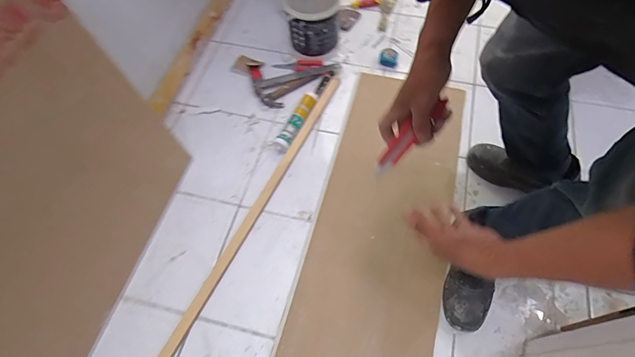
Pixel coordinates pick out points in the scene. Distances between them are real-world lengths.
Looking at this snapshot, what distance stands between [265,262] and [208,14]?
0.744 m

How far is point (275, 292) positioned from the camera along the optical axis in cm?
90.9

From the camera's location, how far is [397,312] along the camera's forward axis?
2.833 feet

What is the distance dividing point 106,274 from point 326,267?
2.124 ft

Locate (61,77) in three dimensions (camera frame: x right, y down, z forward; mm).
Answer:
(-455, -181, 677)

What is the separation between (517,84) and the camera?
66.3 centimetres

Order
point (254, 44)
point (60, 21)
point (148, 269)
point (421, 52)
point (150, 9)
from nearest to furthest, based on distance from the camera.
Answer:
point (421, 52), point (60, 21), point (150, 9), point (148, 269), point (254, 44)

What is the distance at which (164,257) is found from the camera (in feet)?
3.110

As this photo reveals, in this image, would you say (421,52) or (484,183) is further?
(484,183)

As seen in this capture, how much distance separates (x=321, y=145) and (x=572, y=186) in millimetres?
714

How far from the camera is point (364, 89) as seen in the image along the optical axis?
1.238m

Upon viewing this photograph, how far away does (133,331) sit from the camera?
0.875 metres

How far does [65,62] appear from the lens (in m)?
0.669

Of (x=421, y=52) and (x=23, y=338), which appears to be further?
(x=23, y=338)

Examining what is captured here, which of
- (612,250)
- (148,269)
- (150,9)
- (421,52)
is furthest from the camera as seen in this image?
(148,269)

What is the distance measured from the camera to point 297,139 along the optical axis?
1.126m

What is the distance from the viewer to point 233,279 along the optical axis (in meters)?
0.928

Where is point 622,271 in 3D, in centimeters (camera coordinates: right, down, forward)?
(30.0, 9.2, 35.1)

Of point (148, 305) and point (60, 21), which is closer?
point (60, 21)

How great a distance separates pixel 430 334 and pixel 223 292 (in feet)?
1.654

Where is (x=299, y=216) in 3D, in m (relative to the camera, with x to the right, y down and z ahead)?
(-0.048, 0.106, 1.012)

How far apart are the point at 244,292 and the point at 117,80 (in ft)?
1.888

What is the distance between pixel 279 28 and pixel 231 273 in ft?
2.621
